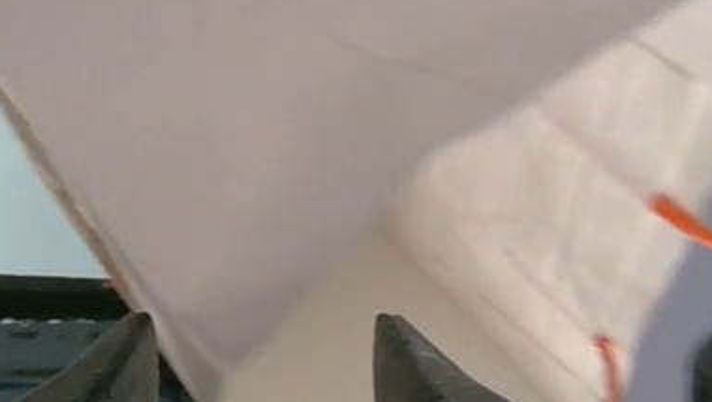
Prompt: Estimate, in the real 3D scene, the distance from the point at (51, 256) to the point at (147, 361). No need to be exact.
Response: Approximately 0.36 metres.

Prompt: closer to camera: the point at (463, 393) or the point at (81, 262)?
Response: The point at (463, 393).

Prompt: Say the depth of the point at (444, 397). No need to be exact.
Response: Approximately 0.10 metres.

Prompt: What is the true 3D distance from the point at (15, 382) to the point at (444, 397)? No need to be exact.
Response: Approximately 0.48 metres.

Prompt: Say which is nearer to the lens: the point at (15, 382) or the point at (147, 361).
Response: The point at (147, 361).

Prompt: Depth estimate for the point at (38, 207), please. No need to be exact.
Response: Approximately 0.43 metres.

Prompt: Could you check if the point at (51, 256) is closer to the camera than 0.2 metres?
Response: No.

Prompt: Tell me how far it is between the point at (81, 262) and the point at (463, 393). No need to be exact.
Response: Approximately 0.42 metres.

